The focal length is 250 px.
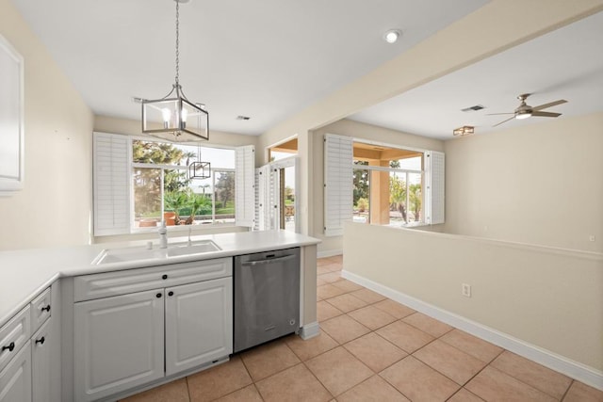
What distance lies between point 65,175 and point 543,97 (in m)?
6.70

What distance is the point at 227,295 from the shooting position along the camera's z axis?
6.10ft

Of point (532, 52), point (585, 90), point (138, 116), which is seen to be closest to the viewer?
point (532, 52)

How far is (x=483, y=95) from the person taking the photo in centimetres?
376

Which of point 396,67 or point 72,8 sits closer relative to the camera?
point 72,8

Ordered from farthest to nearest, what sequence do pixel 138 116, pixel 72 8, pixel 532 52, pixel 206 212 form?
1. pixel 206 212
2. pixel 138 116
3. pixel 532 52
4. pixel 72 8

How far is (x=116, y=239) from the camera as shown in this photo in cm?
475

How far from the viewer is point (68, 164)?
308 centimetres

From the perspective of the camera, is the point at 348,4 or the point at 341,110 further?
the point at 341,110

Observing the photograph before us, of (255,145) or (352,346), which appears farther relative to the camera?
(255,145)

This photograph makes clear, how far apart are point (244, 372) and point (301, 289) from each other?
29.4 inches

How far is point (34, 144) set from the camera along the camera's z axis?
2184mm

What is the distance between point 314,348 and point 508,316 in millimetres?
1653

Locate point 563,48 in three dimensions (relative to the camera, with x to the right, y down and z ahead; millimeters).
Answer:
(2689, -1564, 2551)

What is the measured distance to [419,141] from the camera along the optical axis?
6438 mm

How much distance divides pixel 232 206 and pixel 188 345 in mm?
4409

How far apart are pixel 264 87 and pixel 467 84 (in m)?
2.80

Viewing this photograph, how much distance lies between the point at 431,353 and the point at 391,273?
1.13 meters

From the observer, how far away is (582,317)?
5.71 feet

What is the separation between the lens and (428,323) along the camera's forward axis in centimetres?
253

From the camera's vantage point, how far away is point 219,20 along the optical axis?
2150 millimetres

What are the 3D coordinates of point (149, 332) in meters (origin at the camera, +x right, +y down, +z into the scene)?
(-0.98, 0.85, 1.60)

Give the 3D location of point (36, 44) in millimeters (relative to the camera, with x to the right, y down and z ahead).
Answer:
(-2423, -1429, 2273)
